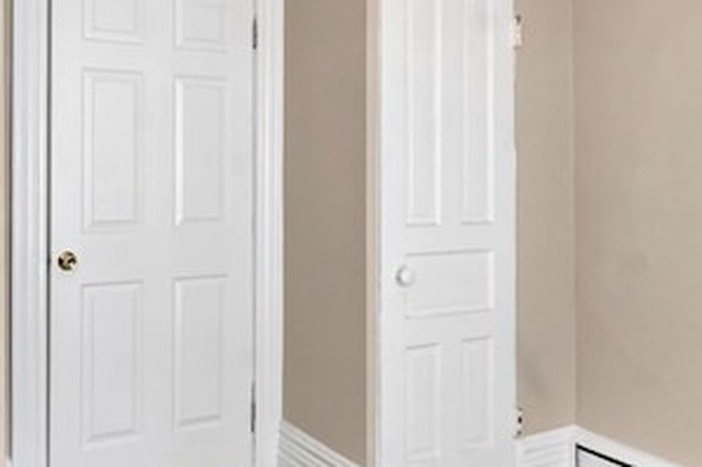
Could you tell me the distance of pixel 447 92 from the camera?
262 centimetres

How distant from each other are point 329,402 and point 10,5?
175cm

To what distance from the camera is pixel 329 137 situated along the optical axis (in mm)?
2635

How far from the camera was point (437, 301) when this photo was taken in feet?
8.60

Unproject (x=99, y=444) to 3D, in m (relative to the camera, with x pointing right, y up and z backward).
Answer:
(-0.90, -0.76, -2.52)

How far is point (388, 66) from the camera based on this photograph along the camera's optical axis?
8.07 ft

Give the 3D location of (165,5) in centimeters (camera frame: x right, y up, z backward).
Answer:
(-68, 83, -261)

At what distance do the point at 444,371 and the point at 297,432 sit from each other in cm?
62

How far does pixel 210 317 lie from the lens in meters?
2.76

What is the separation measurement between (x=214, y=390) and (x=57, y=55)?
1363mm

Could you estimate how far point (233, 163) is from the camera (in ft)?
9.16

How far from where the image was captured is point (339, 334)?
102 inches

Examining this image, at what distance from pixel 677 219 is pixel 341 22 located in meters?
1.27

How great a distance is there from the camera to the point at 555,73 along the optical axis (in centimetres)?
291

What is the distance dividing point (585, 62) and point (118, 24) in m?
1.71

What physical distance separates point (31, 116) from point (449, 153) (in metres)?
1.43

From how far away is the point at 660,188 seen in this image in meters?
2.67

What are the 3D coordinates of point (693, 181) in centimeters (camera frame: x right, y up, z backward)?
(106, 16, -257)
